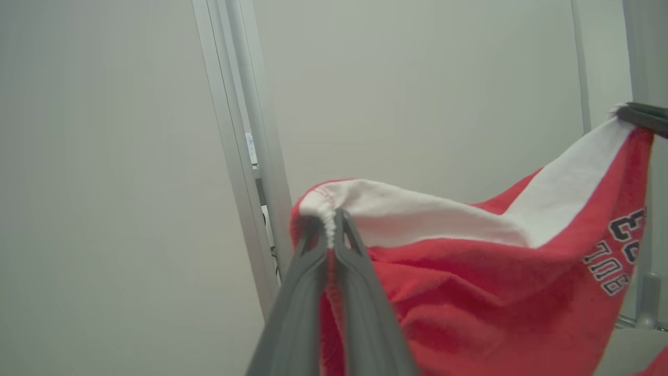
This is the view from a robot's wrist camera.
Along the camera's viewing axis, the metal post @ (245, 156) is 356 mm out.
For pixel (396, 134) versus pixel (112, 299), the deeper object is pixel (396, 134).
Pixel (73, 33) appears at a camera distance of 280 mm.
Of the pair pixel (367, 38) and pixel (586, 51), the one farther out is pixel (586, 51).
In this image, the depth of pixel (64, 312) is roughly 312 mm.
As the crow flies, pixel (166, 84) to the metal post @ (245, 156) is 130 mm.
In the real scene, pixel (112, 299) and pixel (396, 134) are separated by 503 mm, point to point.
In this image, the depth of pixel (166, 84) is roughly 318 mm.
